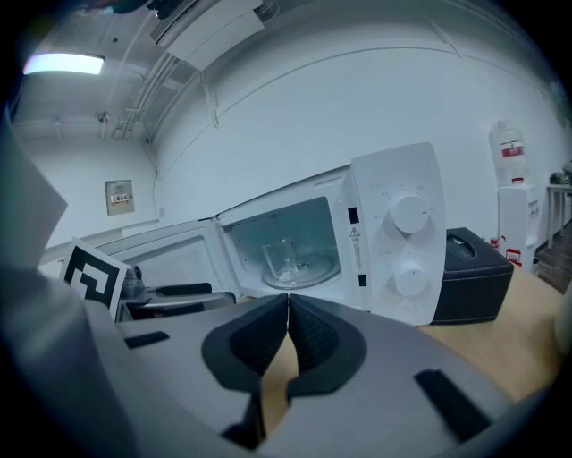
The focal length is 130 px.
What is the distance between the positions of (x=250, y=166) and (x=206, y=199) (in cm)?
68.8

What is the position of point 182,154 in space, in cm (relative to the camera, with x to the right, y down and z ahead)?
(-144.8, -103.5, 144.1)

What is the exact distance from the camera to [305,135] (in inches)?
33.78

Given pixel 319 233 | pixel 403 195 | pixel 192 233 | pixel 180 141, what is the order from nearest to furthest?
pixel 403 195
pixel 192 233
pixel 319 233
pixel 180 141

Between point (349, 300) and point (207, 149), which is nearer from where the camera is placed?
point (349, 300)

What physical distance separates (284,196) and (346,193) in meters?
0.100

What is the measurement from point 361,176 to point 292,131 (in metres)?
1.014

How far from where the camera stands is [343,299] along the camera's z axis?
0.217 m

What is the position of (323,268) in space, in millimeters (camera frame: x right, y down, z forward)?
(95, 106, 347)

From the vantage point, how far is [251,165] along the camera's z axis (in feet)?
3.489

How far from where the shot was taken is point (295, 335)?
8.8 centimetres

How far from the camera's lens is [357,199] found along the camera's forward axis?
0.167m

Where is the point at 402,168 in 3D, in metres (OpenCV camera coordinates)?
(0.118, -0.062, 0.107)

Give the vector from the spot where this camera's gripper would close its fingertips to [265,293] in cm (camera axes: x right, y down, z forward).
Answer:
(-4.7, 10.7, 20.7)

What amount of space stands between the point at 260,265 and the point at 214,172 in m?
1.249

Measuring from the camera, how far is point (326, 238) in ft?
1.557

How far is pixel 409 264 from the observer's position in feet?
0.398

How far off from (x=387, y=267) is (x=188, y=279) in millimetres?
382

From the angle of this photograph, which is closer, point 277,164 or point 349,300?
point 349,300

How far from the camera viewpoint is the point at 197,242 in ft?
0.973

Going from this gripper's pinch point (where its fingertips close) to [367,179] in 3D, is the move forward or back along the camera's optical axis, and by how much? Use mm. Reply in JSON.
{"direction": "forward", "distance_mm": 24}

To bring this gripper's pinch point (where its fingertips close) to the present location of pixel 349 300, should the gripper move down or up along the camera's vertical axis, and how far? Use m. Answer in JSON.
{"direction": "down", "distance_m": 0.072}

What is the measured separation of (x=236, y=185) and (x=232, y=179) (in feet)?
0.252

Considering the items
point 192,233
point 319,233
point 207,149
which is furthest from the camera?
point 207,149

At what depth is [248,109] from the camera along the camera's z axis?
0.980 metres

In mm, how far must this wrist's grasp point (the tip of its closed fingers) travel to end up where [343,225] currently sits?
134

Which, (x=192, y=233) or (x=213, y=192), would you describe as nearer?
(x=192, y=233)
